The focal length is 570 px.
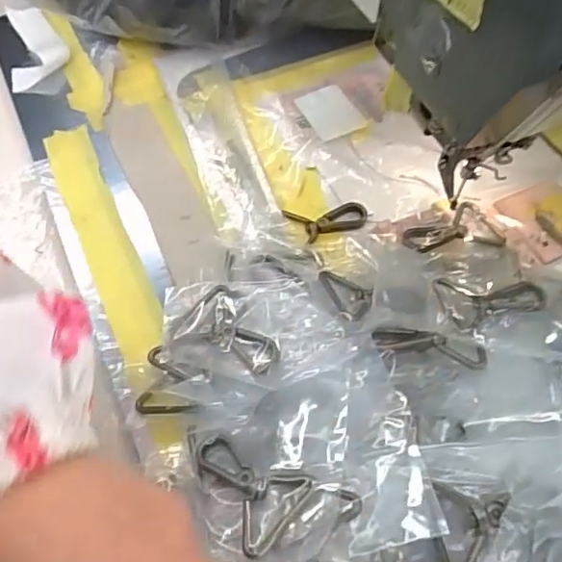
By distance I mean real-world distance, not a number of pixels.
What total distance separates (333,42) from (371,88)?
0.058 meters

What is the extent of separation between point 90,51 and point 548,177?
1.238ft

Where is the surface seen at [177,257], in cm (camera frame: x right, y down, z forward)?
(-6.8, -1.6, 37.6)

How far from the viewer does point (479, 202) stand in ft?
1.339

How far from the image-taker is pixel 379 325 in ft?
1.014

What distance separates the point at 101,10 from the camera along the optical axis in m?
0.441

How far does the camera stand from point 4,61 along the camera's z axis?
46.9 cm

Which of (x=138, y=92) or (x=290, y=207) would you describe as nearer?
(x=290, y=207)

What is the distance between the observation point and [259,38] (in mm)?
477

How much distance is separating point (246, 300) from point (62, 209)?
0.162 metres

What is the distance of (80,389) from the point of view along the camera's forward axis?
8.97 inches

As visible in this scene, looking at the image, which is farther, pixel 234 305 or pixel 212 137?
pixel 212 137

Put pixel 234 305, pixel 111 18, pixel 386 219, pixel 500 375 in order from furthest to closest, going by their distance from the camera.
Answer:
pixel 111 18 > pixel 386 219 > pixel 234 305 > pixel 500 375

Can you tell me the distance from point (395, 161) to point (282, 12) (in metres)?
0.154

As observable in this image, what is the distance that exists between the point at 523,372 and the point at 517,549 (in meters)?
0.087

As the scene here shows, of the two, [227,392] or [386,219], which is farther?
[386,219]

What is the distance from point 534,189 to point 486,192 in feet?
0.117

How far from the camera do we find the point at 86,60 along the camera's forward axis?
0.474 metres

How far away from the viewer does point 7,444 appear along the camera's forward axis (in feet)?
0.632

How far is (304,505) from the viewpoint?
0.829 feet

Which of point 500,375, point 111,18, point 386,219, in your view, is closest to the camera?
point 500,375

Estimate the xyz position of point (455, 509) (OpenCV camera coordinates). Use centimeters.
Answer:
(7.9, 10.3, 25.7)

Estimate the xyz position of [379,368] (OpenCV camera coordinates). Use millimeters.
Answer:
(51, 45, 298)
